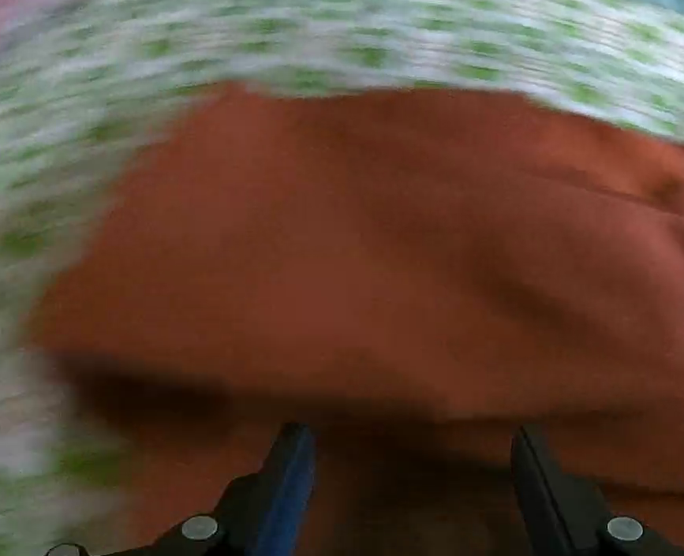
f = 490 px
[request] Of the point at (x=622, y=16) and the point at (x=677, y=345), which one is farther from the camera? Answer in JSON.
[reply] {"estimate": "point at (x=622, y=16)"}
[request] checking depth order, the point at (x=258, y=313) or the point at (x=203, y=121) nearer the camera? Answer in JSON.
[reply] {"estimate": "point at (x=258, y=313)"}
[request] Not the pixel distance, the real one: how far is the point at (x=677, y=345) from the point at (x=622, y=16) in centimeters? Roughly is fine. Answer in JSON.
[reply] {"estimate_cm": 36}
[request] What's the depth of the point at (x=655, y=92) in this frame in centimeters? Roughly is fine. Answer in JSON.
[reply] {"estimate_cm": 34}
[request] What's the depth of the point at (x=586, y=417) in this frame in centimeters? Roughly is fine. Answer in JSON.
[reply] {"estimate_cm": 16}
